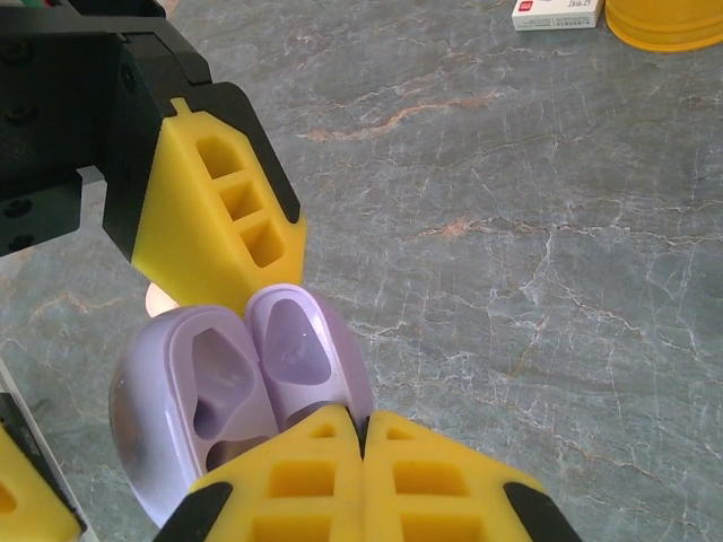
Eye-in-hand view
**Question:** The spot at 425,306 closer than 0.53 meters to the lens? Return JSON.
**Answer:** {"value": true}

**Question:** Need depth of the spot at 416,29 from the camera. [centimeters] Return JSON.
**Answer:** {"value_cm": 37.2}

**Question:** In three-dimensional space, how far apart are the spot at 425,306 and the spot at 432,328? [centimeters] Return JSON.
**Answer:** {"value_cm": 1.5}

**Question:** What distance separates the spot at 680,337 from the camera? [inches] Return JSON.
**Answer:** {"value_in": 8.6}

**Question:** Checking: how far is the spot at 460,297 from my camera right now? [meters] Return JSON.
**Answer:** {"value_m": 0.280}

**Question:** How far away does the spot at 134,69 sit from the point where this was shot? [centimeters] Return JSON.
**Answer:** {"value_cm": 10.1}

